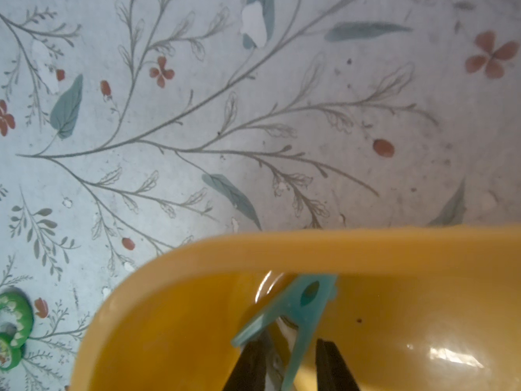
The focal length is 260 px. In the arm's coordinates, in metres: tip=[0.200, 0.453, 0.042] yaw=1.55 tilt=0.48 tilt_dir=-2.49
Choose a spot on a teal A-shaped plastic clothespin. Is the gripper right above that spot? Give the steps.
Teal A-shaped plastic clothespin: pixel (308, 300)
Spot straight below the gripper: (296, 348)
Error right in the picture ≈ 0.005 m
Error up in the picture ≈ 0.018 m
Picture right, in the arm's axes = (cos(yaw), sin(yaw)) = (cos(1.55), sin(1.55)) = (0.021, 1.000)
Picture up, in the arm's axes = (-sin(yaw), cos(yaw)) = (-1.000, 0.021)
Move = error right × picture right + error up × picture up = 0.005 × (0.021, 1.000) + 0.018 × (-1.000, 0.021) = (-0.018, 0.005) m
Target = tip + move = (0.200, 0.453) + (-0.018, 0.005) = (0.182, 0.458) m
Length of the move = √((-0.018)² + 0.005²) = 0.019 m
Lined up (within 0.02 m)? 0.019 < 0.02, so yes
